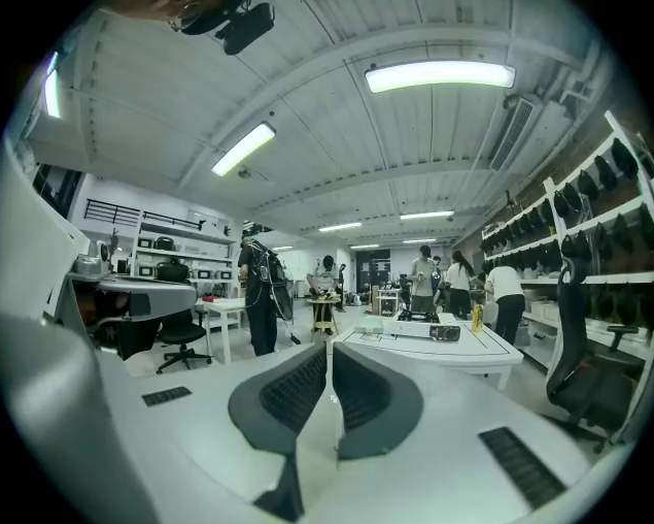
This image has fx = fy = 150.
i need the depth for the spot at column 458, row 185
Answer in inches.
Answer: Depth: 97.5 inches.
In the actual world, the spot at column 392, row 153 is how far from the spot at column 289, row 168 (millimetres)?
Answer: Straight line: 1750 millimetres.
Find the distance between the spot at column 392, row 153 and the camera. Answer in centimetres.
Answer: The depth is 203.4 centimetres.
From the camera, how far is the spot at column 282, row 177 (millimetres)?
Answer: Roughly 2754 millimetres from the viewpoint.
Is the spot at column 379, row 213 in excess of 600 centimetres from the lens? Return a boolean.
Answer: false
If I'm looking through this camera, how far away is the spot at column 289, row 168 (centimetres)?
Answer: Close to 250.0 centimetres.
